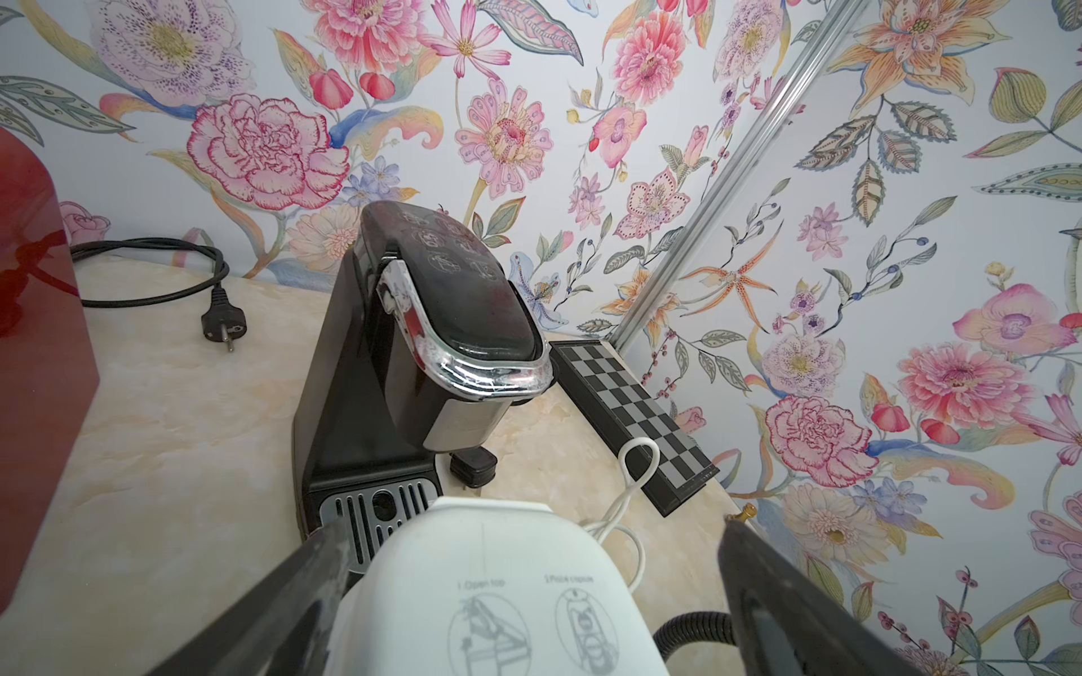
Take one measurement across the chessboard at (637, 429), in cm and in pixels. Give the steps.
Physical span ≈ 31.5 cm
Edges: (564, 341), (692, 494)
Apparent span = √((692 - 564)² + (494 - 341)²) = 199 px
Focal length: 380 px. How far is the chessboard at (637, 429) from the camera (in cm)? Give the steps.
Depth = focal length · physical span / apparent span = 380 · 31.5 / 199 = 60.2 cm
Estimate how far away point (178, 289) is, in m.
0.435
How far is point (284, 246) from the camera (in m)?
0.523
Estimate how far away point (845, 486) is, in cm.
60.5
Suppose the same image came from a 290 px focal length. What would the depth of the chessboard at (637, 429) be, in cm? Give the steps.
Depth = focal length · physical span / apparent span = 290 · 31.5 / 199 = 45.9 cm
